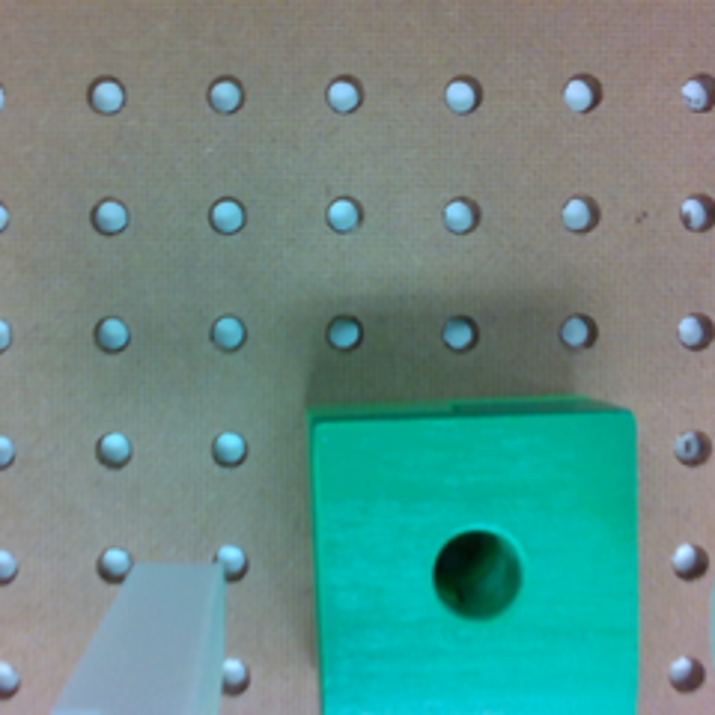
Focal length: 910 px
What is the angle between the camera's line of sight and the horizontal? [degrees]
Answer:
83°.
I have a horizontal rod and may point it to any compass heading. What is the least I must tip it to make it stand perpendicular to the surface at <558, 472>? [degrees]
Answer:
89°.
